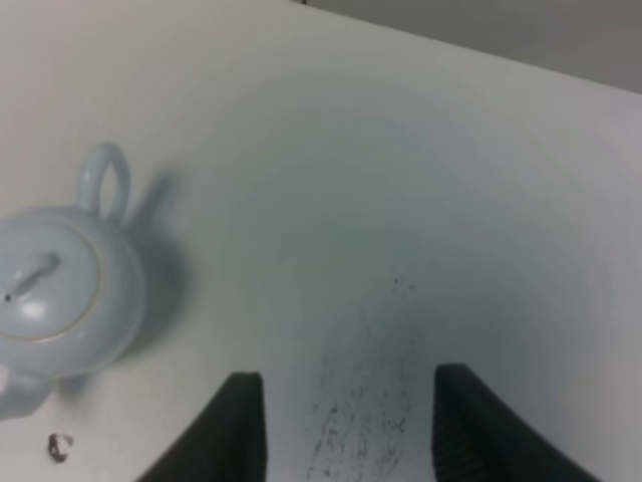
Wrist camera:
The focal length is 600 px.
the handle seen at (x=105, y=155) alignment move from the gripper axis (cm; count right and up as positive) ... -10.0, 0.7
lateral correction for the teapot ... left
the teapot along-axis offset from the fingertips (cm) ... 10.9
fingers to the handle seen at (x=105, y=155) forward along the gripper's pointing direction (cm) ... 17.1
